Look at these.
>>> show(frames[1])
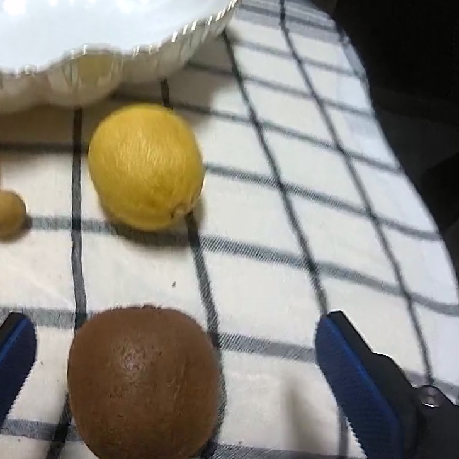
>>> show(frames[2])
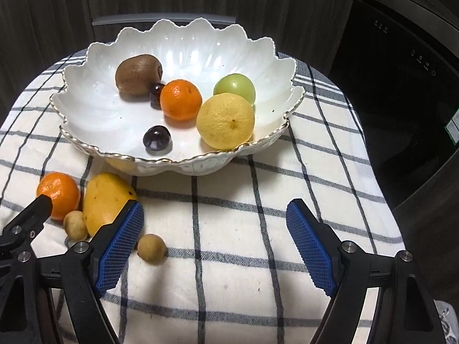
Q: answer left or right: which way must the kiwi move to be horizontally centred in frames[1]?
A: right
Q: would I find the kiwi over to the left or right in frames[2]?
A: left
